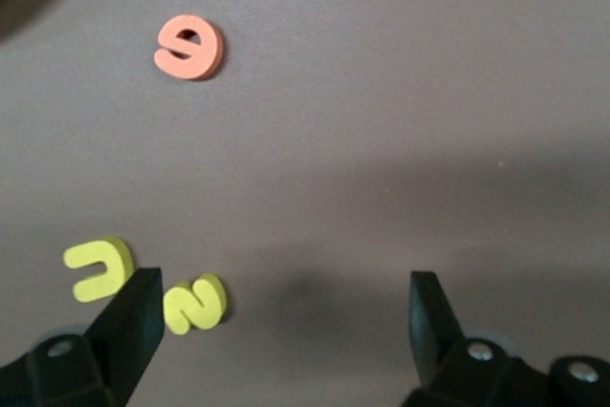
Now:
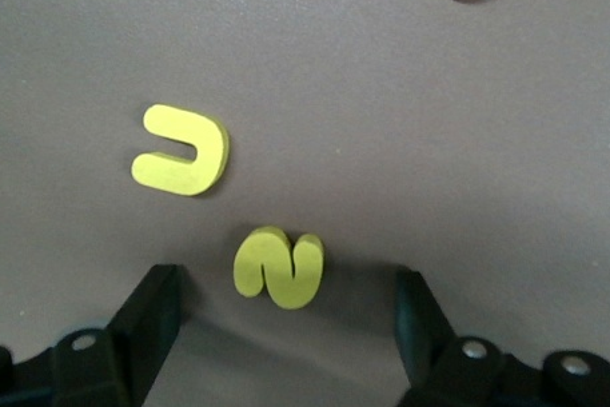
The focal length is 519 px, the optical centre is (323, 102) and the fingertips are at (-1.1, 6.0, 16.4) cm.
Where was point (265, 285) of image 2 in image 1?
[190, 320]
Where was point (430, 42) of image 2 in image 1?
[214, 110]
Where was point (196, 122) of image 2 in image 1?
[96, 246]
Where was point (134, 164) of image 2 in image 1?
[74, 292]
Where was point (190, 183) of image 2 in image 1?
[112, 285]
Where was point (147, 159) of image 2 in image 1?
[80, 285]
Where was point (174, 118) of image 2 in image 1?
[82, 251]
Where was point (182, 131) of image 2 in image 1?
[90, 256]
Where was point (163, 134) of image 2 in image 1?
[80, 264]
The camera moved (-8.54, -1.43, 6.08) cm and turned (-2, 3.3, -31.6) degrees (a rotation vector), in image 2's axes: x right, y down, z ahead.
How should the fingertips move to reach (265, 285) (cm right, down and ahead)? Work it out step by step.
In image 1: (190, 320)
Lens distortion: small
Corrected for the turn = (190, 320) rotated by (2, -3.3, 31.6) degrees = (69, 194)
Disparity in x = 69 − 265 = -196 px
Pixels from centre = 69 − 323 = -254 px
Depth = (focal length × move right − pixels from centre × move ahead) ÷ disparity = (519 × (-8.54) − (-254) × 6.08) ÷ (-196) = (-4432.26 − (-1544.32)) ÷ (-196) = -2887.94 ÷ (-196) = 14.7 cm
Right of the camera = (x − centre x) × depth ÷ focal length = (265 − 323) × 14.7 ÷ 519 = -1.6 cm
Down from the camera = (y − centre y) × depth ÷ focal length = (285 − 102) × 14.7 ÷ 519 = 5.2 cm
From the fingertips = (right, down, depth) − fingertips = (-1.6, 5.2, 14.7) − (-1.1, 6.0, 16.4) = (-0.5, -0.8, -1.7) cm
Between the fingers? yes
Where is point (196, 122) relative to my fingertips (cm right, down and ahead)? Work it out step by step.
In image 1: (96, 246)
Lens distortion: small
Corrected for the turn = (96, 246) rotated by (2, -3.3, 31.6) degrees = (23, 80)
Disparity in x = 23 − 196 = -173 px
Pixels from centre = 23 − 323 = -300 px
Depth = (focal length × move right − pixels from centre × move ahead) ÷ disparity = (519 × (-8.54) − (-300) × 6.08) ÷ (-173) = (-4432.26 − (-1824)) ÷ (-173) = -2608.26 ÷ (-173) = 15.1 cm
Right of the camera = (x − centre x) × depth ÷ focal length = (196 − 323) × 15.1 ÷ 519 = -3.7 cm
Down from the camera = (y − centre y) × depth ÷ focal length = (122 − 102) × 15.1 ÷ 519 = 0.6 cm
From the fingertips = (right, down, depth) − fingertips = (-3.7, 0.6, 15.1) − (-1.1, 6.0, 16.4) = (-2.6, -5.4, -1.3) cm
Between the fingers? no
